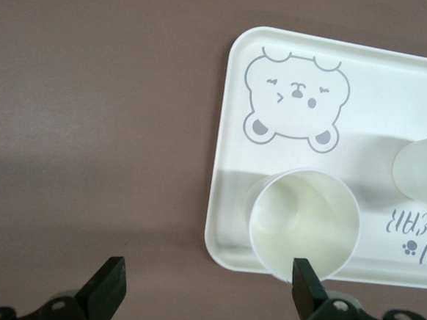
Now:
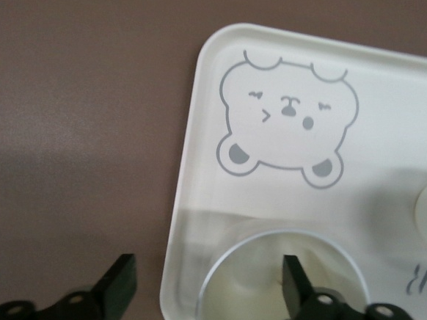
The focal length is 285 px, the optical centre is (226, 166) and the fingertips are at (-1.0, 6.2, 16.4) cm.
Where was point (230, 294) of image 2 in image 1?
[256, 233]
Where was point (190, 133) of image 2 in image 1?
[224, 111]
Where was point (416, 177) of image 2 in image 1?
[393, 143]
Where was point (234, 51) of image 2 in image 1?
[255, 47]
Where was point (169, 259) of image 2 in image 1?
[210, 208]
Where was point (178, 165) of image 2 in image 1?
[214, 137]
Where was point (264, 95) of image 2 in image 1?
[278, 82]
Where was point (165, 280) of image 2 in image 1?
[208, 223]
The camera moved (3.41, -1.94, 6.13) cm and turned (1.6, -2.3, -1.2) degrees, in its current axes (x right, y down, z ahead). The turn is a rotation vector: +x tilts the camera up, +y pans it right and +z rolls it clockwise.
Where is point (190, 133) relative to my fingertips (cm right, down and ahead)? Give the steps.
Match in image 1: (224, 111)
Lens distortion: small
With the camera's turn undone = (224, 111) rotated by (-1.6, 2.3, 1.2) degrees = (236, 119)
Shift in x = 236 − 190 = 46 px
Pixels from centre = 236 − 226 = 10 px
Depth = (focal length × move right − pixels from centre × move ahead) / shift = (285 × 3.41 − 10 × 6.13) / 46 = (971.85 − 61.3) / 46 = 910.55 / 46 = 19.8 cm
Right of the camera = (x − centre x) × depth / focal length = (190 − 226) × 19.8 / 285 = -2.5 cm
Down from the camera = (y − centre y) × depth / focal length = (133 − 166) × 19.8 / 285 = -2.3 cm
From the fingertips = (right, down, depth) − fingertips = (-2.5, -2.3, 19.8) − (-1.0, 6.2, 16.4) = (-1.5, -8.5, 3.4) cm
Would the fingertips close on that exact spot? no
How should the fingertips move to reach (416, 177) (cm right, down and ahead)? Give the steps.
Match in image 1: (393, 143)
Lens distortion: small
With the camera's turn undone = (393, 143) rotated by (-1.6, 2.3, 1.2) degrees = (409, 154)
Shift in y = 154 − 177 = -23 px
Pixels from centre = 154 − 166 = -12 px
Depth = (focal length × move down − pixels from centre × move ahead) / shift = (285 × (-1.94) − (-12) × 6.13) / (-23) = (-552.9 − (-73.56)) / (-23) = -479.34 / (-23) = 20.8 cm
Right of the camera = (x − centre x) × depth / focal length = (416 − 226) × 20.8 / 285 = 13.9 cm
Down from the camera = (y − centre y) × depth / focal length = (177 − 166) × 20.8 / 285 = 0.8 cm
From the fingertips = (right, down, depth) − fingertips = (13.9, 0.8, 20.8) − (-1.0, 6.2, 16.4) = (14.9, -5.4, 4.4) cm
Would the fingertips close on that exact spot? no
